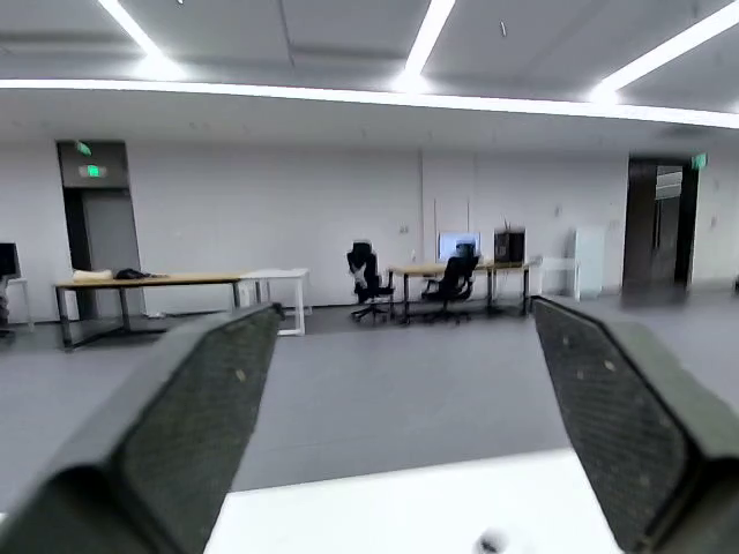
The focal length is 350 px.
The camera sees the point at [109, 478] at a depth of 47 mm.
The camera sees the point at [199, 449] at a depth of 62 mm.
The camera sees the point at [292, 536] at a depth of 347 mm.
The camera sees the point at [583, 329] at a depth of 71 mm.
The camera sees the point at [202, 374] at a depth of 63 mm.
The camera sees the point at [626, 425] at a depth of 59 mm.
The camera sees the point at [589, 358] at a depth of 69 mm.
